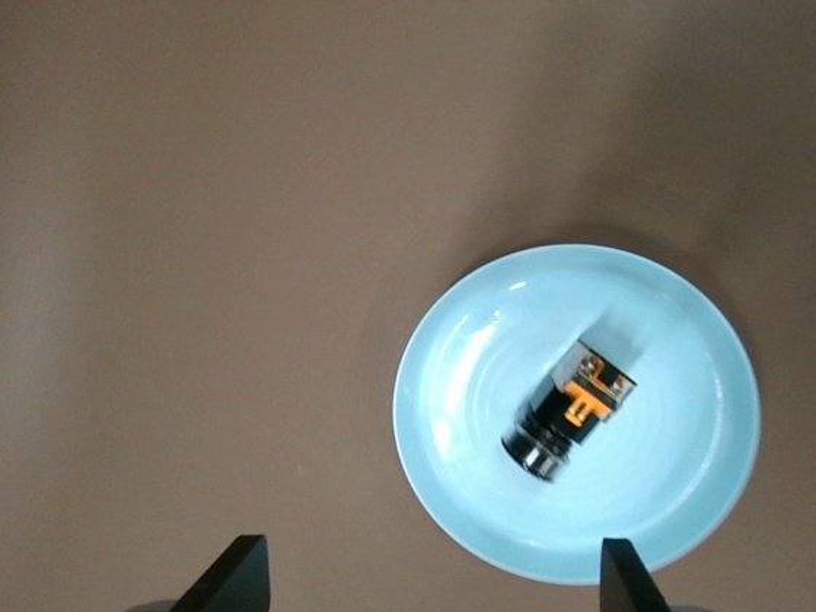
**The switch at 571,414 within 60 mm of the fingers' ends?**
no

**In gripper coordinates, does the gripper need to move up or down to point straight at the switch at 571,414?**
up

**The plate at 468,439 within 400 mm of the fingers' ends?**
yes

